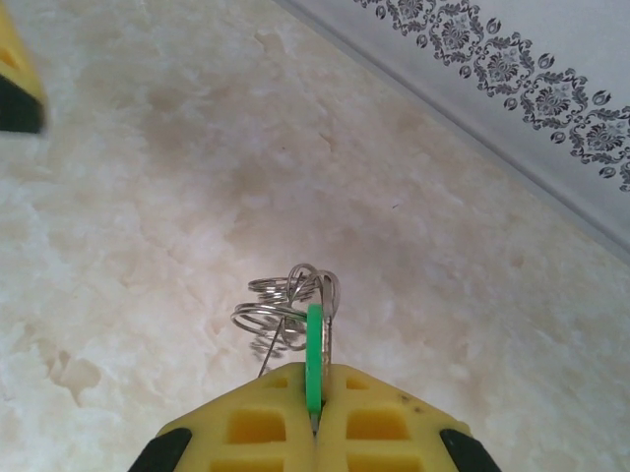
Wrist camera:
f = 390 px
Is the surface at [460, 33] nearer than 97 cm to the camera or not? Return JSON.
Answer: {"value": true}
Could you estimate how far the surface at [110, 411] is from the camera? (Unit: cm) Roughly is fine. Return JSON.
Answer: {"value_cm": 29}
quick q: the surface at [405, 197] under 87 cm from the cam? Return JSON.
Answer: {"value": true}
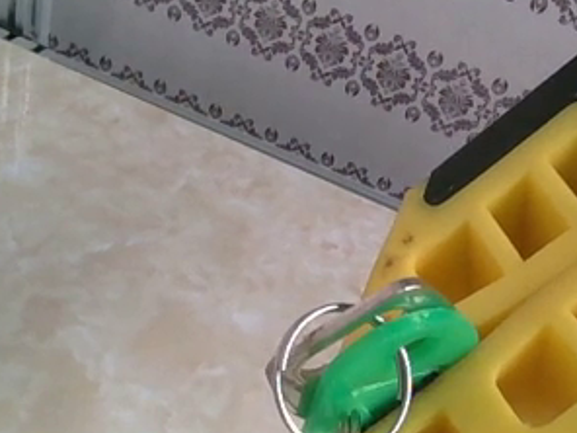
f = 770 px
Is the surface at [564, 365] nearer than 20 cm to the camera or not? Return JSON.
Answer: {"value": true}
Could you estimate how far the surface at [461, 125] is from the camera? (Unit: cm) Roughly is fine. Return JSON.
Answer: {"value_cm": 68}
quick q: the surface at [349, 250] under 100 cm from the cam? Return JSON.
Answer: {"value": true}
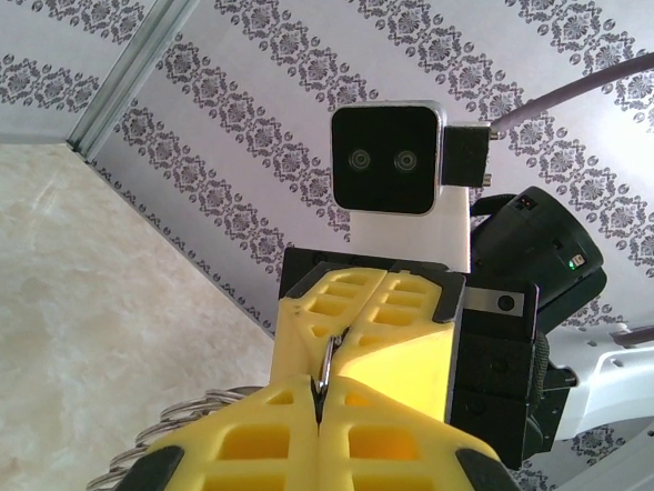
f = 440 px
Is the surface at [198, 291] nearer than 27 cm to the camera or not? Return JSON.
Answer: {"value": false}
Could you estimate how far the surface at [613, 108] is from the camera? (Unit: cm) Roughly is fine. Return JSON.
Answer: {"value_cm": 61}
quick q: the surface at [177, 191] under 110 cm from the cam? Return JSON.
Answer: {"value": true}
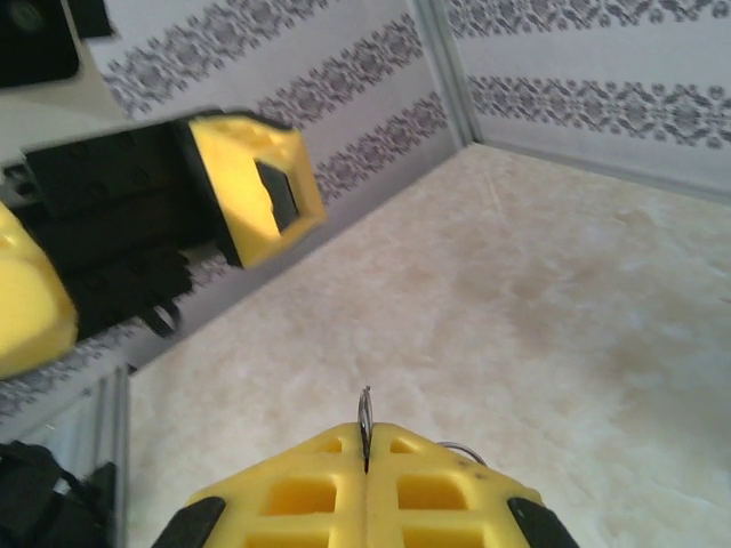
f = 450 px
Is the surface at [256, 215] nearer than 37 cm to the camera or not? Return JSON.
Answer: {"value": true}
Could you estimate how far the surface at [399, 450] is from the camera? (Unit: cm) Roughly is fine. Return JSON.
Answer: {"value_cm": 8}
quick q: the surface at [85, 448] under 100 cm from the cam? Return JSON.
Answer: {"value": true}
